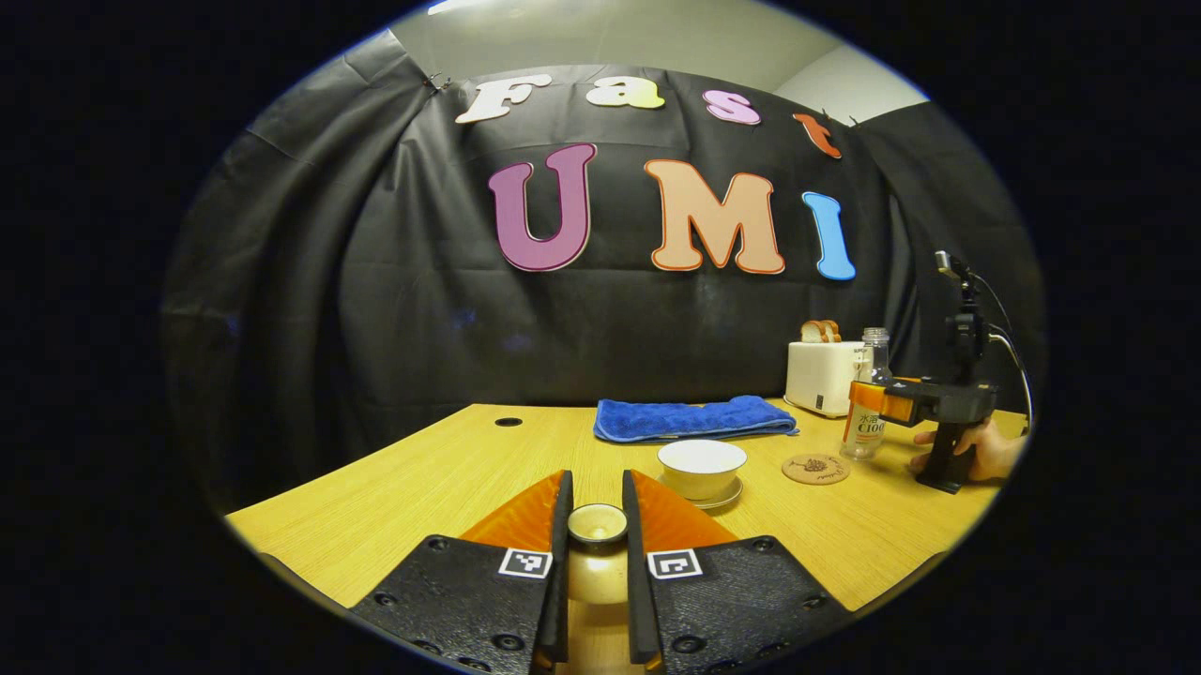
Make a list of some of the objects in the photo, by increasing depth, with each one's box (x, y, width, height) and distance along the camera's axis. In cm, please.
1. white bowl: [658, 439, 90, 61], 23.1 cm
2. round cork coaster: [782, 454, 67, 31], 26.6 cm
3. blue towel: [594, 396, 204, 46], 43.7 cm
4. white toaster: [784, 341, 82, 76], 47.9 cm
5. colorful letter: [645, 160, 139, 114], 57.2 cm
6. colorful letter: [488, 143, 109, 129], 59.9 cm
7. colorful letter: [802, 191, 54, 89], 60.0 cm

